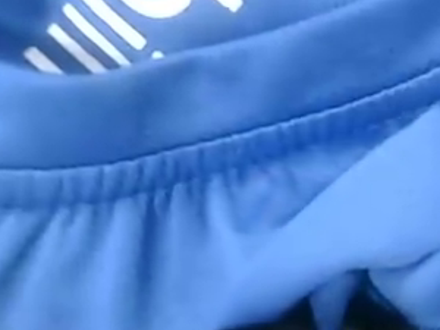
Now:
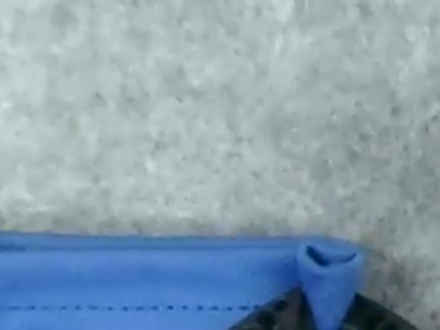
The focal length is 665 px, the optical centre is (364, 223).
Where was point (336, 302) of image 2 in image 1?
moved
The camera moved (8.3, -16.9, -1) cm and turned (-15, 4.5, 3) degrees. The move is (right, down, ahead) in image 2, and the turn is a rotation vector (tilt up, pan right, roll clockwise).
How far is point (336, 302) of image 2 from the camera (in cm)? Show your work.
Match in image 1: it moved, so can't triangulate
Estimated depth ≈ 11.5 cm
